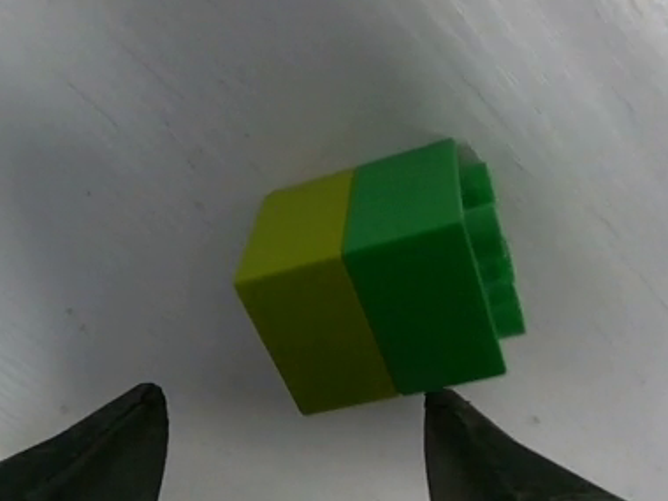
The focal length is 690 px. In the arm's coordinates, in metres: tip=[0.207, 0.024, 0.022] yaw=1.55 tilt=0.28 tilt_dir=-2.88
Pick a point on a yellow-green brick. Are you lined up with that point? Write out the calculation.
Yellow-green brick: pixel (297, 292)
Where the gripper would land: (300, 358)
Offset right in the image ≈ 0.003 m
Offset up in the image ≈ 0.039 m
Image right, in the arm's axes = (cos(yaw), sin(yaw)) = (cos(1.55), sin(1.55)) = (0.021, 1.000)
Image up, in the arm's axes = (-sin(yaw), cos(yaw)) = (-1.000, 0.021)
Move = offset right · image right + offset up · image up = 0.003 · (0.021, 1.000) + 0.039 · (-1.000, 0.021) = (-0.039, 0.004) m
Goal = tip + move = (0.207, 0.024) + (-0.039, 0.004) = (0.168, 0.028) m
Length of the move = √((-0.039)² + 0.004²) = 0.039 m
Lined up (within 0.02 m)? 0.039 ≥ 0.02, so no
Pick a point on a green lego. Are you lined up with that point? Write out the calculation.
Green lego: pixel (426, 255)
Where the gripper would land: (300, 358)
Offset right in the image ≈ 0.023 m
Offset up in the image ≈ 0.047 m
Image right, in the arm's axes = (cos(yaw), sin(yaw)) = (cos(1.55), sin(1.55)) = (0.021, 1.000)
Image up, in the arm's axes = (-sin(yaw), cos(yaw)) = (-1.000, 0.021)
Move = offset right · image right + offset up · image up = 0.023 · (0.021, 1.000) + 0.047 · (-1.000, 0.021) = (-0.047, 0.024) m
Goal = tip + move = (0.207, 0.024) + (-0.047, 0.024) = (0.160, 0.048) m
Length of the move = √((-0.047)² + 0.024²) = 0.053 m
Lined up (within 0.02 m)? 0.053 ≥ 0.02, so no
